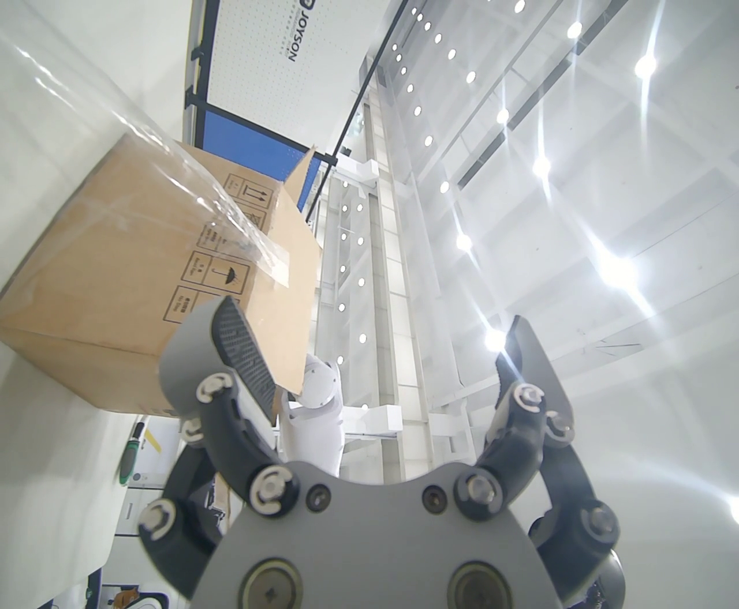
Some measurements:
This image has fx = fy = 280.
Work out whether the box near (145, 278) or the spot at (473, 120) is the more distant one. Farther: the spot at (473, 120)
